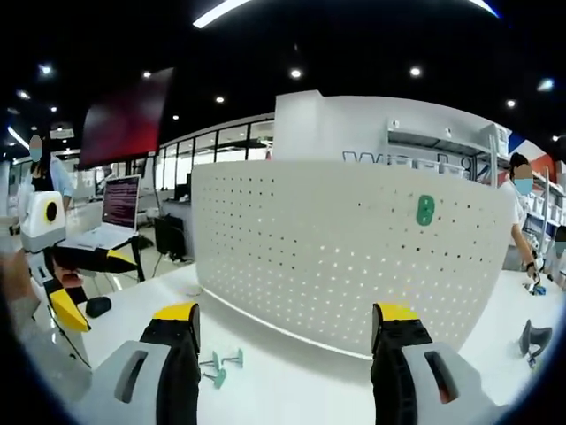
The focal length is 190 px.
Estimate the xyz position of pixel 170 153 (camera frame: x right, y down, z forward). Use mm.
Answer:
(-3799, -2147, 5021)

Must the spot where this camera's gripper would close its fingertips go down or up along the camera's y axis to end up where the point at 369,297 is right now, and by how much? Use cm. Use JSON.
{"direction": "down", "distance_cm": 7.6}

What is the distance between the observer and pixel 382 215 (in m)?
0.250

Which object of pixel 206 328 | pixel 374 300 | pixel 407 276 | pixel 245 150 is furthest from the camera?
pixel 245 150

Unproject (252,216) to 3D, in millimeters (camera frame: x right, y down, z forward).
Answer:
(-66, -5, 367)

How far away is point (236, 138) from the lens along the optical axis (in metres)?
3.975

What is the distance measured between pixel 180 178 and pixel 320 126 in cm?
423.2

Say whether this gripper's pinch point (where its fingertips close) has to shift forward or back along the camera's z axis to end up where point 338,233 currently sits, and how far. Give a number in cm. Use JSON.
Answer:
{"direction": "forward", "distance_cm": 16.0}

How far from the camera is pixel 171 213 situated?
97.00 inches

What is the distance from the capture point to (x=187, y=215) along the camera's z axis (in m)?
2.256

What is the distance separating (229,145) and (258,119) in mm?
977

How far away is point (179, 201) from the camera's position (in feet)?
8.087

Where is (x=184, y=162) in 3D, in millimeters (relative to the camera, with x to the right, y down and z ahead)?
(-3017, -1679, 4794)

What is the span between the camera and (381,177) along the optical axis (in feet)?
0.795

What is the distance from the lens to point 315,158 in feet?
8.380

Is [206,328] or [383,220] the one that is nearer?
[383,220]

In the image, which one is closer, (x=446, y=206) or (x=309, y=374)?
(x=446, y=206)

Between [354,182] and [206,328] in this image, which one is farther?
[206,328]

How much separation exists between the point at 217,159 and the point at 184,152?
1.527 metres

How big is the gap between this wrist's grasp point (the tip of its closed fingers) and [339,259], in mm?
182

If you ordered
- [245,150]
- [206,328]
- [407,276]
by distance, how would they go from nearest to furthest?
[407,276], [206,328], [245,150]

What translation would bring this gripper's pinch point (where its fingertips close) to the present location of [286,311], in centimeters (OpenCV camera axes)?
(-0.9, 13.9, 23.4)

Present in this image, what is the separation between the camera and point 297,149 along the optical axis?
8.554 ft

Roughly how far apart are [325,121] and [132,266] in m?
2.961

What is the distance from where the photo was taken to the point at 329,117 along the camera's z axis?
2523 millimetres

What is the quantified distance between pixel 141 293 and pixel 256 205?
0.467 m

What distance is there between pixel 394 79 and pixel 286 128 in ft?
6.227
